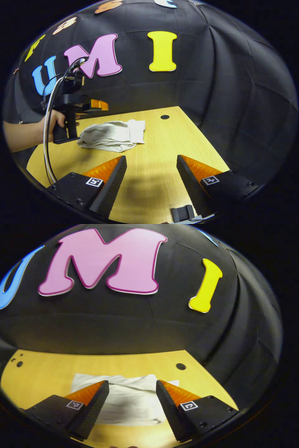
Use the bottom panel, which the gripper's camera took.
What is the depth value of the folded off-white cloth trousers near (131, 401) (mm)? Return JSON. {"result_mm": 225}
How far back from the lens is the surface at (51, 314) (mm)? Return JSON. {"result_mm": 180}
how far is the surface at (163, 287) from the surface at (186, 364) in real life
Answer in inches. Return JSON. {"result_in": 16.0}
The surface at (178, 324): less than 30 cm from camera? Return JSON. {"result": false}
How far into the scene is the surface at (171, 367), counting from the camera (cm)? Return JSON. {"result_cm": 42.4}
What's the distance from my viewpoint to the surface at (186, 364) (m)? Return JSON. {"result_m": 0.464}
